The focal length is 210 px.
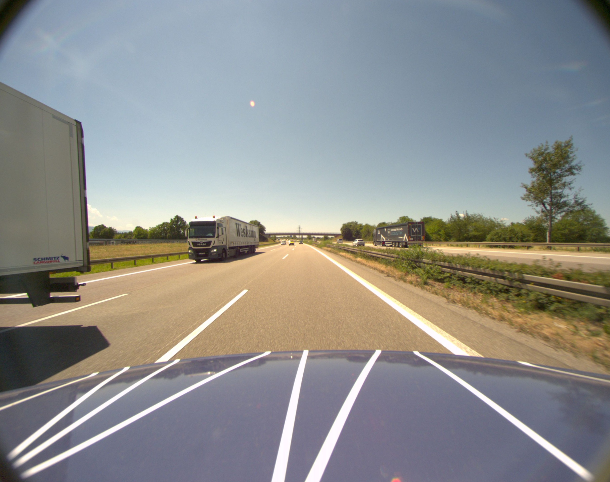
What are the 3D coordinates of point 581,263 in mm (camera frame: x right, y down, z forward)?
(15587, 1123, 12137)

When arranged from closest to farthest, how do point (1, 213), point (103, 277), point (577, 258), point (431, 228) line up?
1. point (1, 213)
2. point (103, 277)
3. point (577, 258)
4. point (431, 228)

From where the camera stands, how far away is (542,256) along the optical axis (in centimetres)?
1629

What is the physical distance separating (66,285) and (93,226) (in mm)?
1317

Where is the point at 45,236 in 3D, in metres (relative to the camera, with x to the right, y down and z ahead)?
(-4.51, -0.11, 3.70)

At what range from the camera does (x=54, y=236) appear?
3.84 meters

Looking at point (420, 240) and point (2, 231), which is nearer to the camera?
point (2, 231)

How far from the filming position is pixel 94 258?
14.9 ft

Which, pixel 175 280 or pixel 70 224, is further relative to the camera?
pixel 175 280

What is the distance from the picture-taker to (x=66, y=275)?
401cm

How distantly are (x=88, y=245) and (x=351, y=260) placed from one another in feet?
46.4

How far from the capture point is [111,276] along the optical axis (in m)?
12.0

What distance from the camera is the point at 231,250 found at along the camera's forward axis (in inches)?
825

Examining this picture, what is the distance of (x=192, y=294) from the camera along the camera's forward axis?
280 inches

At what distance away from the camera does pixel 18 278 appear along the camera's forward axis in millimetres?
3340

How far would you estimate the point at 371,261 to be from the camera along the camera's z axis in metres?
14.2

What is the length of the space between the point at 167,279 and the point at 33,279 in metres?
7.04

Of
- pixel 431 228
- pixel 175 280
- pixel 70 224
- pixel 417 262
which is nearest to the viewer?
pixel 70 224

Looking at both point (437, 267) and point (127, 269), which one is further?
point (127, 269)

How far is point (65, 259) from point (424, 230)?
110 feet

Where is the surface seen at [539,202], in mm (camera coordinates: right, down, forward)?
(24594, -4314, 22592)

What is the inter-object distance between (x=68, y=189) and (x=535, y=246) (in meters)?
31.9

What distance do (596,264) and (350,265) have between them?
12941 mm
